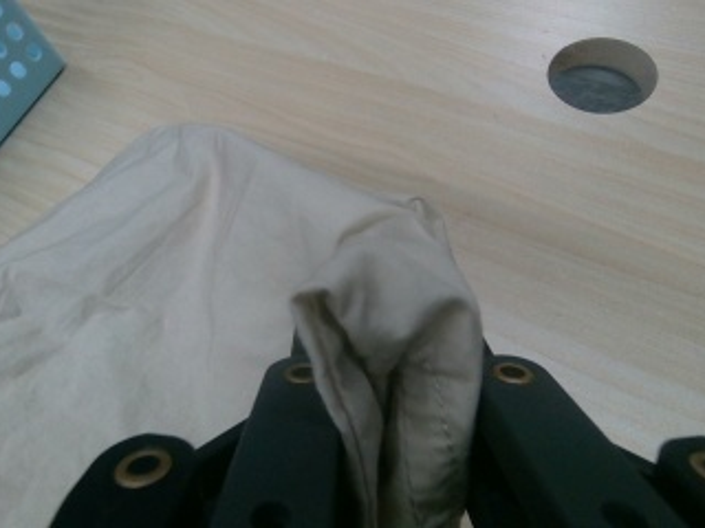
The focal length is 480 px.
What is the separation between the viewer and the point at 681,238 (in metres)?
0.202

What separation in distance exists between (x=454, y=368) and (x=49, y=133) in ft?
1.028

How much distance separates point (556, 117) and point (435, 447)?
0.695 feet

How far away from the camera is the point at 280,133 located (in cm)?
25.9

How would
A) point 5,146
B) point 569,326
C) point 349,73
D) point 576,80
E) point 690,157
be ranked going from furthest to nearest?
1. point 5,146
2. point 349,73
3. point 576,80
4. point 690,157
5. point 569,326

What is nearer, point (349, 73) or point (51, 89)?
point (349, 73)

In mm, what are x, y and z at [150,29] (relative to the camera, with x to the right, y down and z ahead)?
(-135, -158, 315)

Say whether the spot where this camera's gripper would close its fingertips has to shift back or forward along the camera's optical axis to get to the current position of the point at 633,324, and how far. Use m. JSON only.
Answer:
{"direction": "forward", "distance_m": 0.078}

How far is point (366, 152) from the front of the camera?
9.63 inches

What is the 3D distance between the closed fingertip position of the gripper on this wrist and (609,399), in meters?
0.122

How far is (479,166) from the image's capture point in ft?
0.758

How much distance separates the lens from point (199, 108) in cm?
27.7

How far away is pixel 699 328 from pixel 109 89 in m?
0.336

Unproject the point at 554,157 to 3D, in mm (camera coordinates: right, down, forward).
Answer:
(94, -50, 227)

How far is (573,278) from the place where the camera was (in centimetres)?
20.2

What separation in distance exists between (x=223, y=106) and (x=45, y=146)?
0.381ft

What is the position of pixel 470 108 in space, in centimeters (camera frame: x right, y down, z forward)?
(6.0, -7.9, 24.6)

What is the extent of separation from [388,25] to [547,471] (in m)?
0.279

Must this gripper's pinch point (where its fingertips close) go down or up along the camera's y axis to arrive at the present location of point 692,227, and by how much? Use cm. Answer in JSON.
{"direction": "up", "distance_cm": 2.2}

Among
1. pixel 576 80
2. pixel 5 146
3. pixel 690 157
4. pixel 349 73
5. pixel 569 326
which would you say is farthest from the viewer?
pixel 5 146

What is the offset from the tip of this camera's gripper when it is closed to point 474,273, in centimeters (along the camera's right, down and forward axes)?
(4.8, -0.2, 9.7)

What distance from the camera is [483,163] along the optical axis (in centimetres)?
23.1

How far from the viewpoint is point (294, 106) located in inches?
10.46

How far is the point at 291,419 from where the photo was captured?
0.213 ft

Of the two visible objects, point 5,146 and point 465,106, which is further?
point 5,146

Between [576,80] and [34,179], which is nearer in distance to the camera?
[576,80]

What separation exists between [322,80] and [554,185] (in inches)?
5.42
